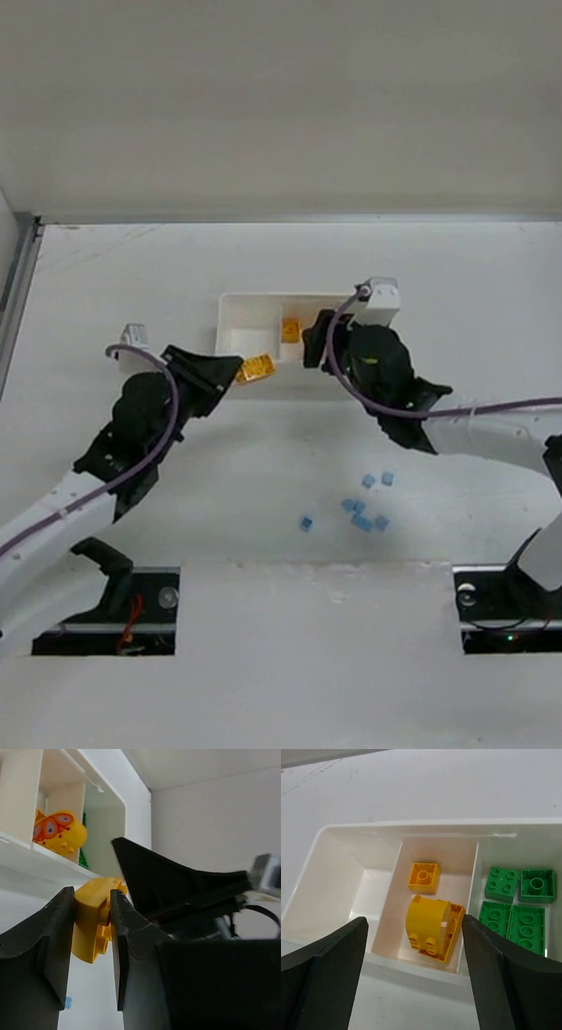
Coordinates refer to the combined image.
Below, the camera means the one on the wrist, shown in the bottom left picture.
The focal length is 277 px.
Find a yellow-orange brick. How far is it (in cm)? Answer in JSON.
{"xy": [89, 931], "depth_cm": 14.0}
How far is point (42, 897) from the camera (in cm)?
38.0
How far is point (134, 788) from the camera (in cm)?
76.4
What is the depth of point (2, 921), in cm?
31.5
